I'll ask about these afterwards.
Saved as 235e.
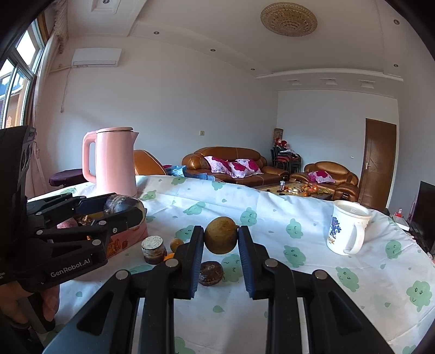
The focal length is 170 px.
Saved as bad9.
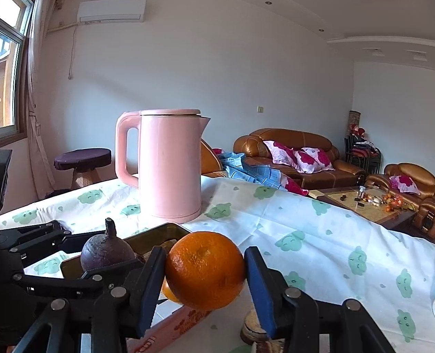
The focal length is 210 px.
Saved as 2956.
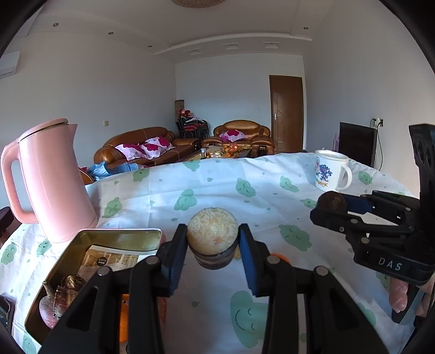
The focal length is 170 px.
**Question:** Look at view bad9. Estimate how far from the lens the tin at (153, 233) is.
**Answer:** Around 0.31 m.

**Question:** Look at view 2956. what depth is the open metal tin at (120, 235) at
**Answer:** Around 0.20 m.

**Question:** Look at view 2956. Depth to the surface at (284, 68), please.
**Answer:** Around 3.21 m.

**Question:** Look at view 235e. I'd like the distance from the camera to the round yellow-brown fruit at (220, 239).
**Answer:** Around 0.11 m.

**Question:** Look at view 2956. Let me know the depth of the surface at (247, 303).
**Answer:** Around 0.14 m.

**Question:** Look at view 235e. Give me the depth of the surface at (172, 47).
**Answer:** Around 2.15 m.

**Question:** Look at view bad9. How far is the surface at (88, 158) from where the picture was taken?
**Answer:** Around 1.69 m.

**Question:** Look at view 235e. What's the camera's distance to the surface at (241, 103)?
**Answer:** Around 3.49 m.

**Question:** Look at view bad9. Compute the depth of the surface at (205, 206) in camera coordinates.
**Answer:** Around 0.50 m.

